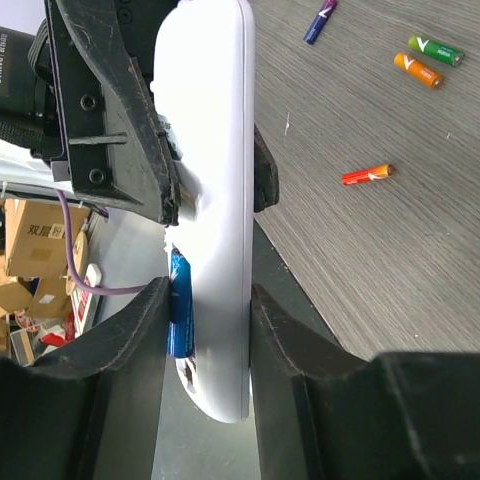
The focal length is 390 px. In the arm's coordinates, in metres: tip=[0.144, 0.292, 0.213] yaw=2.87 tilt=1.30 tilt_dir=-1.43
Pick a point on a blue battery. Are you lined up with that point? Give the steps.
Blue battery: at (181, 307)
Where the gripper would land if it went straight down: (452, 303)
Offset right in the picture: about 0.009 m (measured in the arm's xy plane; from this camera angle, the point appears left of the landing spot)
Offset up in the picture: about -0.009 m
Picture right, in the arm's axes = (cos(yaw), sin(yaw)) = (cos(2.87), sin(2.87)) = (-0.963, 0.268)
Picture up, in the arm's axes = (-sin(yaw), cos(yaw)) = (-0.268, -0.963)
Move = offset right * picture right + offset up * picture up = 0.009 * (-0.963, 0.268) + (-0.009) * (-0.268, -0.963) = (-0.006, 0.011) m
Target = tip + move = (0.144, 0.292) + (-0.006, 0.011) = (0.138, 0.303) m
Distance to move = sqrt((-0.006)^2 + 0.011^2) = 0.013 m
Lined up (within 0.02 m)? 0.013 < 0.02, so yes
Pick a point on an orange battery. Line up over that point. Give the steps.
Orange battery: at (406, 62)
Where the gripper would land if it went straight down: (452, 303)
Offset right in the picture: about -0.006 m
Offset up in the picture: about 0.179 m
Picture right, in the arm's axes = (cos(yaw), sin(yaw)) = (cos(2.87), sin(2.87)) = (-0.963, 0.268)
Picture up, in the arm's axes = (-sin(yaw), cos(yaw)) = (-0.268, -0.963)
Move = offset right * picture right + offset up * picture up = -0.006 * (-0.963, 0.268) + 0.179 * (-0.268, -0.963) = (-0.042, -0.174) m
Target = tip + move = (0.144, 0.292) + (-0.042, -0.174) = (0.102, 0.118) m
Distance to move = sqrt((-0.042)^2 + (-0.174)^2) = 0.179 m
Lined up to begin with (within 0.02 m)? 0.179 >= 0.02, so no
